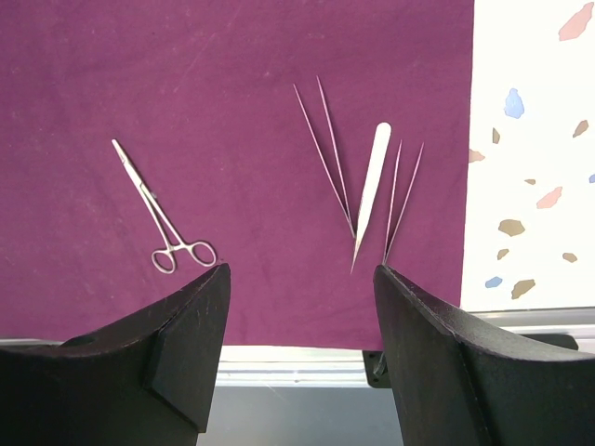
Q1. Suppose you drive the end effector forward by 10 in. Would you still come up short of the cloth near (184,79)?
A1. No

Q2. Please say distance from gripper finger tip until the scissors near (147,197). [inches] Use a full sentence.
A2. The gap from the gripper tips to the scissors near (147,197) is around 9 in.

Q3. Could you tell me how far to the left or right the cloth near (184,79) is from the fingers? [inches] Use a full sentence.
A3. For the fingers to line up with the cloth near (184,79), the hand should shift 3 in to the left.

